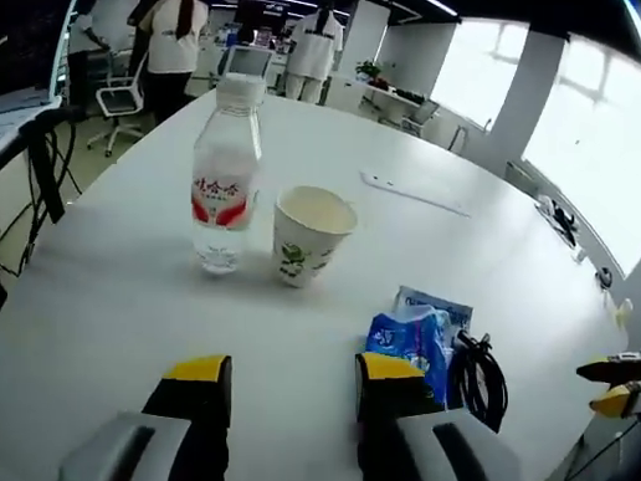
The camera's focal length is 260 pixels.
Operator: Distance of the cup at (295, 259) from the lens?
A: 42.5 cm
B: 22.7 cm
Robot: B: 22.7 cm
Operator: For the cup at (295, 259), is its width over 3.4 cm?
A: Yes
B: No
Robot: A: Yes
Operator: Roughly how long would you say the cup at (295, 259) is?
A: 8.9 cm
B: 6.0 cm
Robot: A: 8.9 cm
